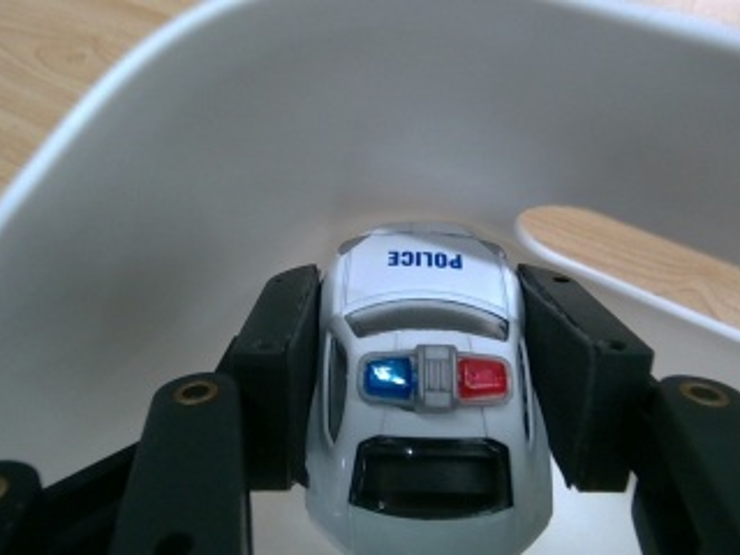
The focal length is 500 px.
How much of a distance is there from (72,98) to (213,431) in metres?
0.242

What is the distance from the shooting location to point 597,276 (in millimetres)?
194

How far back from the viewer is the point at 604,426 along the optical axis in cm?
7.6

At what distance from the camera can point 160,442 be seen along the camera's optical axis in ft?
0.201

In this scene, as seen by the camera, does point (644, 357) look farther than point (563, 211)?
No

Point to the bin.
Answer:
(116, 267)

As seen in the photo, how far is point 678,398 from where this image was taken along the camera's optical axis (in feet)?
0.224

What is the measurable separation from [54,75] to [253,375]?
0.250 metres

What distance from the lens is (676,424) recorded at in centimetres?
6.4

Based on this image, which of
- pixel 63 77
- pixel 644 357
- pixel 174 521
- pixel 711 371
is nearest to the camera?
pixel 174 521

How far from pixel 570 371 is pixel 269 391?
4.7 cm

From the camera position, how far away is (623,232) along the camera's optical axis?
199 mm

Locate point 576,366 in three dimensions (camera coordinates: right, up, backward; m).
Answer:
(0.032, -0.014, -0.077)

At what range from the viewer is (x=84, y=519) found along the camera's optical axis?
0.214 ft

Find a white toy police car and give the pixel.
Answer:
(428, 391)

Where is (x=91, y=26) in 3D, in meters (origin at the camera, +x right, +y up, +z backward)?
(-0.142, 0.128, -0.255)

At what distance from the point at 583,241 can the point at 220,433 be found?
0.572 feet

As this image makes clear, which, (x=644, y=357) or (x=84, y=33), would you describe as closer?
(x=644, y=357)

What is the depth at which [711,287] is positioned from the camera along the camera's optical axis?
18.9cm
